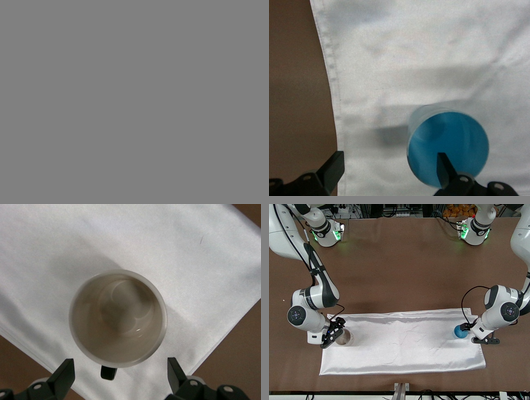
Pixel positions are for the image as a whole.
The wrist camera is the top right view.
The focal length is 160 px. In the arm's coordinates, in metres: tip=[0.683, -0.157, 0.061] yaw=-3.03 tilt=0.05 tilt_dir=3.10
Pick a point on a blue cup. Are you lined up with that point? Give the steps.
Blue cup: pixel (448, 149)
Where the gripper would land: (391, 140)
Error right in the picture ≈ 0.073 m
Error up in the picture ≈ -0.006 m
Picture right, in the arm's axes = (cos(yaw), sin(yaw)) = (cos(-3.03), sin(-3.03)) = (-0.994, -0.111)
Picture up, in the arm's axes = (-sin(yaw), cos(yaw)) = (0.111, -0.994)
Move = error right × picture right + error up × picture up = 0.073 × (-0.994, -0.111) + (-0.006) × (0.111, -0.994) = (-0.073, -0.002) m
Target = tip + move = (0.683, -0.157) + (-0.073, -0.002) = (0.610, -0.159) m
Length of the move = √((-0.073)² + (-0.002)²) = 0.073 m
Lined up (within 0.02 m)? 0.073 ≥ 0.02, so no
